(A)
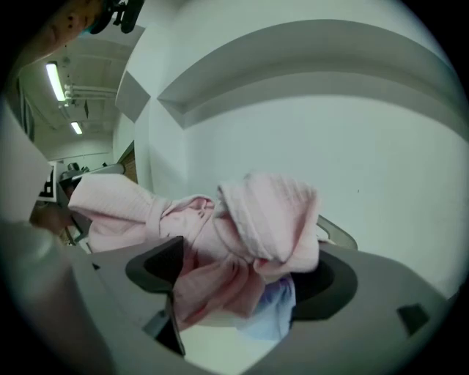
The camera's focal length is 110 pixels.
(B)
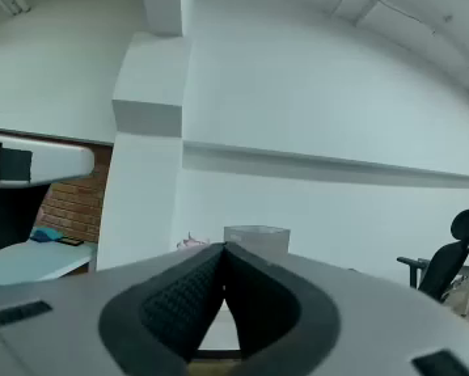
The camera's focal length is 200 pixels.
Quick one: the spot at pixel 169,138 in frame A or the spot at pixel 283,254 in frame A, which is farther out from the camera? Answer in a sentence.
It would be the spot at pixel 169,138 in frame A.
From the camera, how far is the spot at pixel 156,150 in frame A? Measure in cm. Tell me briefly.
About 44.4 centimetres from the camera.
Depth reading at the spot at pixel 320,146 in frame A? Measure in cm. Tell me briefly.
Somewhere near 24.8 centimetres.
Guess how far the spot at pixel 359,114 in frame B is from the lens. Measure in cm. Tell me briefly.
Looks like 130.1 centimetres.
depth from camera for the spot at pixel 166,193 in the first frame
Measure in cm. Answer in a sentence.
That's 50.8 centimetres.
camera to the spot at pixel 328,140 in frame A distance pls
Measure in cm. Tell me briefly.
Depth: 23.3 centimetres.
